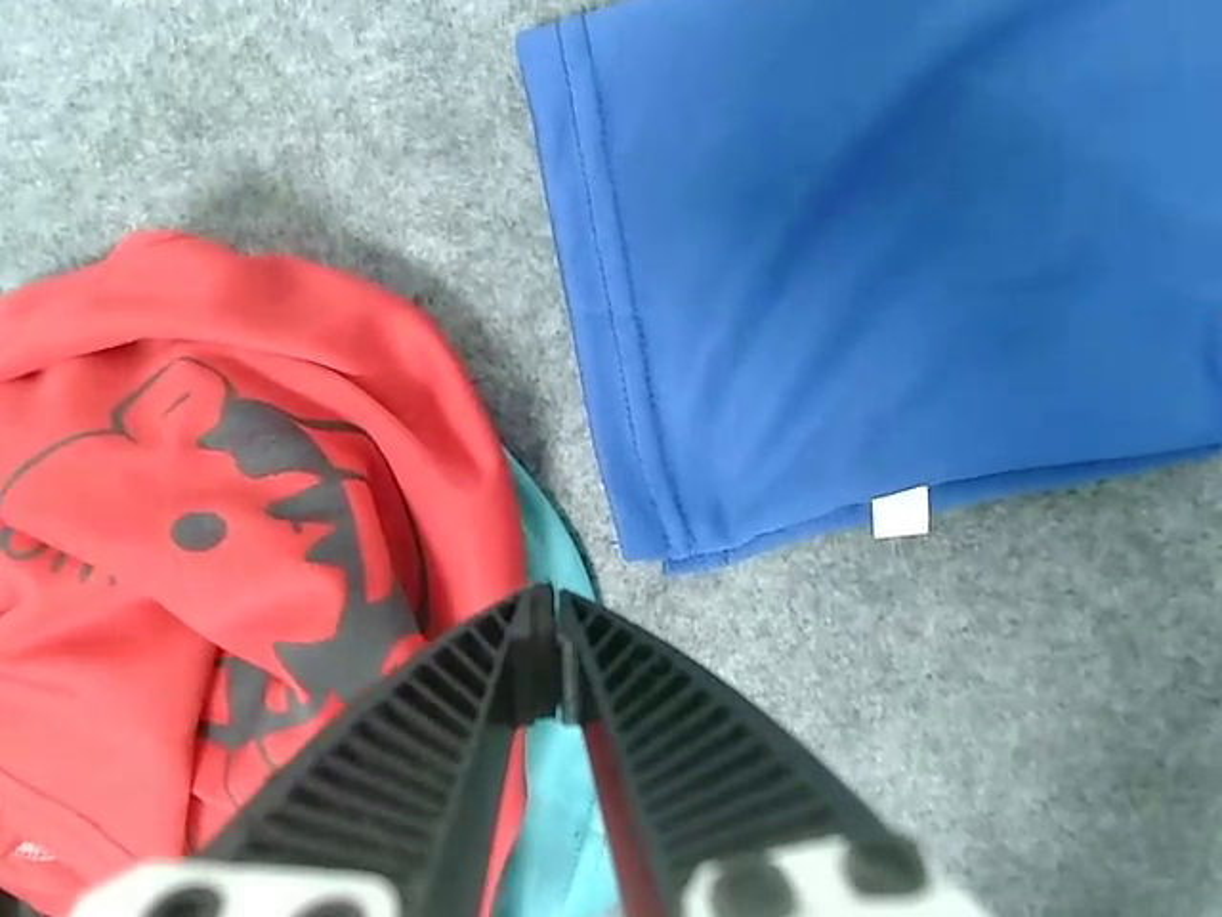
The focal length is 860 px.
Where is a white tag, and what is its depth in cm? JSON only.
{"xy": [898, 514], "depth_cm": 23.4}
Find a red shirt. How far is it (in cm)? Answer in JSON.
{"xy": [210, 499], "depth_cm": 18.9}
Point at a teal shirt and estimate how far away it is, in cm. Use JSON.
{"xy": [552, 553], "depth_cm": 24.1}
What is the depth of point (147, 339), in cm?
20.5
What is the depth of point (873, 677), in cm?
24.1
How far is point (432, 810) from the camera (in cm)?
8.6
